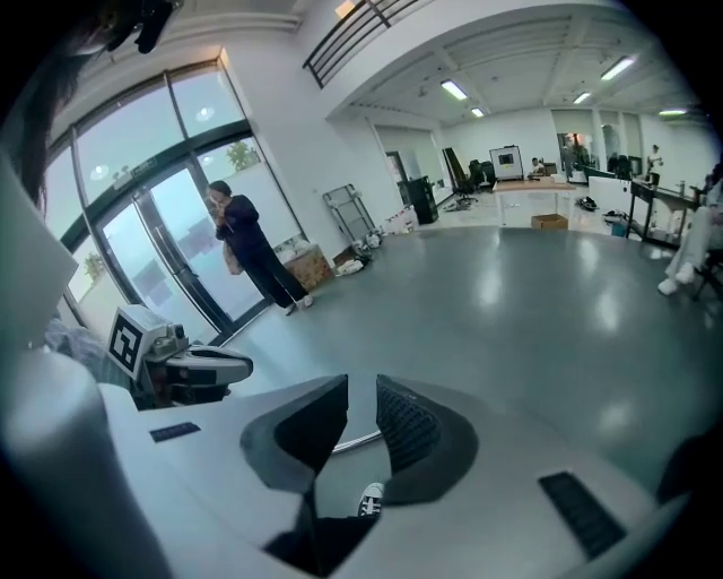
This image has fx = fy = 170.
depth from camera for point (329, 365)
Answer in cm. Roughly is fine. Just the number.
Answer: 109
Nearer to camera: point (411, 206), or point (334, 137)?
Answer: point (334, 137)
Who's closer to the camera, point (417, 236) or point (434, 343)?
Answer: point (434, 343)
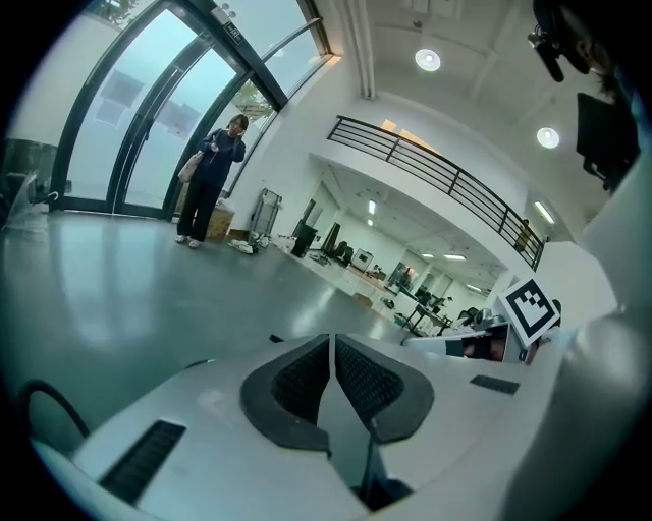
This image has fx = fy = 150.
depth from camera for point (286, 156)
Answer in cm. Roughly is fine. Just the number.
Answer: 278
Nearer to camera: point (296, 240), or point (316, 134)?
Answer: point (316, 134)
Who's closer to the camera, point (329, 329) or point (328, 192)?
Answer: point (329, 329)
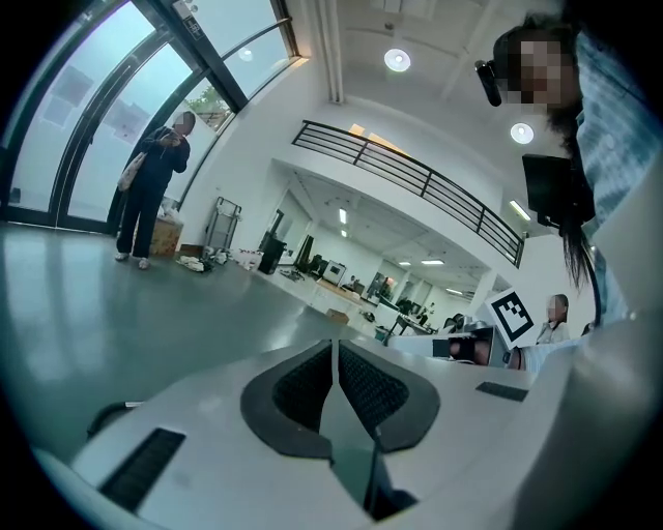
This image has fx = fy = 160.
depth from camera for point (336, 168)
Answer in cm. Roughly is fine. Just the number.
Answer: 286
